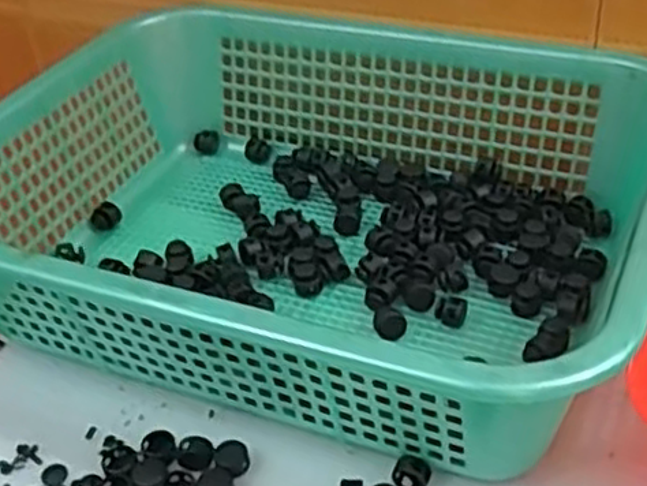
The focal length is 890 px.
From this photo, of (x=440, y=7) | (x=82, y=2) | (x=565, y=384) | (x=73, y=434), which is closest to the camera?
(x=565, y=384)

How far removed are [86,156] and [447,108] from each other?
24.3cm

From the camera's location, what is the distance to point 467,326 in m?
0.498

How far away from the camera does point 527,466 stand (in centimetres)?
40.3

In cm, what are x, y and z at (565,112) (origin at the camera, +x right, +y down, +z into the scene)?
(15.3, -8.2, 56.6)

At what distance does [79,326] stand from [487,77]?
29.9cm

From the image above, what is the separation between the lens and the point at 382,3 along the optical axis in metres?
0.608

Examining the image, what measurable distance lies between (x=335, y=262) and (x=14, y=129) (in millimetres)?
212

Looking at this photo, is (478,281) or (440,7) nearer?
(478,281)

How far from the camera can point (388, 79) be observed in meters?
0.611

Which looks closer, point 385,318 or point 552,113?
point 385,318

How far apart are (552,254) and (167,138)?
304mm

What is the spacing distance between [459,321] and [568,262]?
3.09 inches

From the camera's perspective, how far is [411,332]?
1.629 feet

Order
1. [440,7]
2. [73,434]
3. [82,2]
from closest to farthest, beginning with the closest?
[73,434], [440,7], [82,2]

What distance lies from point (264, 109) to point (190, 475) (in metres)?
0.321

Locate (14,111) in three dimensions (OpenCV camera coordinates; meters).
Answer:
(-0.188, -0.080, 0.554)

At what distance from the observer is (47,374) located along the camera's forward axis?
0.496 meters

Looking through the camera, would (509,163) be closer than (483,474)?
No

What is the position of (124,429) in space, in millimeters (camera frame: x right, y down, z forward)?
(-104, 98, 465)

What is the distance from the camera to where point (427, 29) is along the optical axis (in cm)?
59.9

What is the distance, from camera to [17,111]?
1.823ft

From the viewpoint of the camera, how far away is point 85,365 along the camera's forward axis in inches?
19.60
